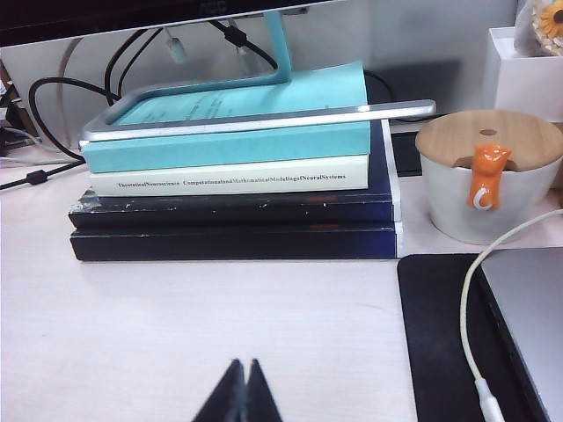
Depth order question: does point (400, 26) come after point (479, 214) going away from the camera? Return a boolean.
True
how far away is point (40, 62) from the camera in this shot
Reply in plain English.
Along the camera's viewing axis, point (40, 62) is 570 mm out.
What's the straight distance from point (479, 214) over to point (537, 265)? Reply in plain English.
As the crow flies, point (479, 214) to point (537, 265) is 54 mm.
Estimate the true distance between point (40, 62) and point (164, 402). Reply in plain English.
distance from point (40, 62) to point (164, 402) is roughly 536 mm
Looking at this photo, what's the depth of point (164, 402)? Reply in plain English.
The z-distance from the camera to point (164, 402) is 248 mm.
